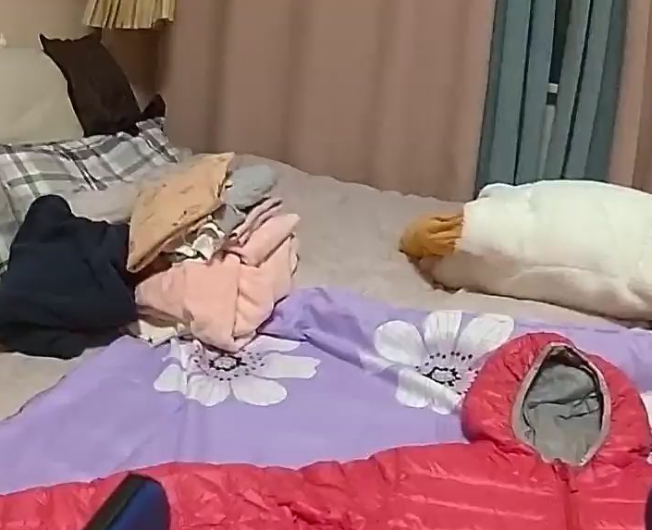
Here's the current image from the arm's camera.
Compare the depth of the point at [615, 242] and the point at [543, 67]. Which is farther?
point at [543, 67]
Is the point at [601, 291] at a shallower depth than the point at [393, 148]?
yes
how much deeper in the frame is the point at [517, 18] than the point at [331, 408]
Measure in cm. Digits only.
65
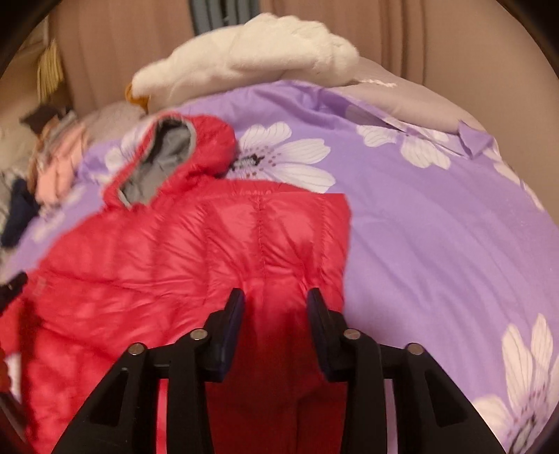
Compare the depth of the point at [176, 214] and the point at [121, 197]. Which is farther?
point at [121, 197]
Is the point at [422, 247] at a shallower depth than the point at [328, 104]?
yes
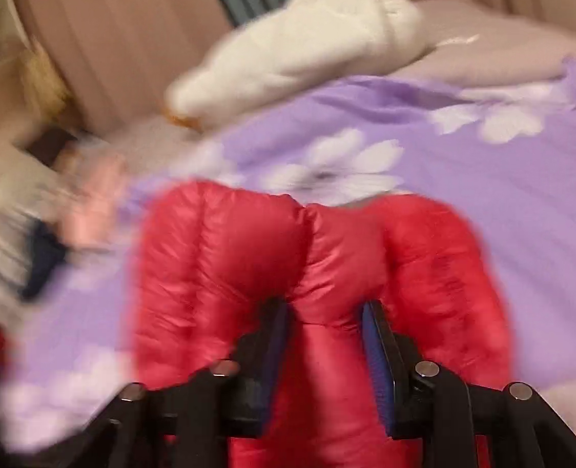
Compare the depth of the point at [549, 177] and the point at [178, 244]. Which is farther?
point at [549, 177]
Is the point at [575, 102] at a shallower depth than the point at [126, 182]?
yes
